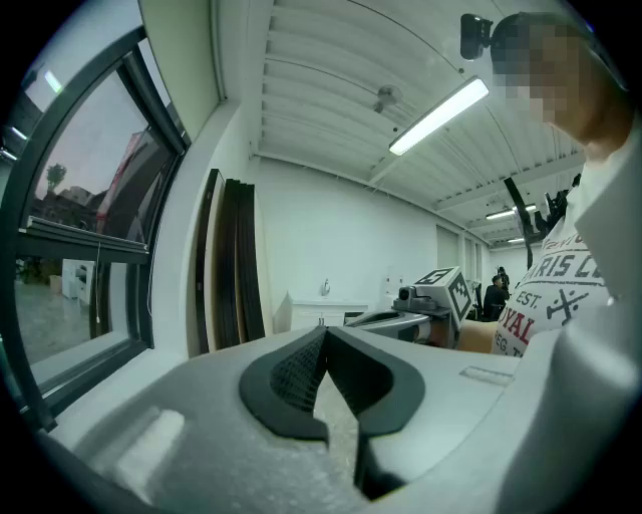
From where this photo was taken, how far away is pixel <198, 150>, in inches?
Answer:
Pixel <198, 150> sits about 32.7 in away.
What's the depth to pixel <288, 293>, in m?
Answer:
That's 1.916 m.
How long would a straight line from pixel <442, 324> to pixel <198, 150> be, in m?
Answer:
approx 1.589 m
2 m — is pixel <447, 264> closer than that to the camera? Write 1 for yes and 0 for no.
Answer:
0
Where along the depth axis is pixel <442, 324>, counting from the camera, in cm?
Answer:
Around 15.5 cm.
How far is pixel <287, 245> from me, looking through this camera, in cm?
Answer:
Estimated at 206.4 cm.
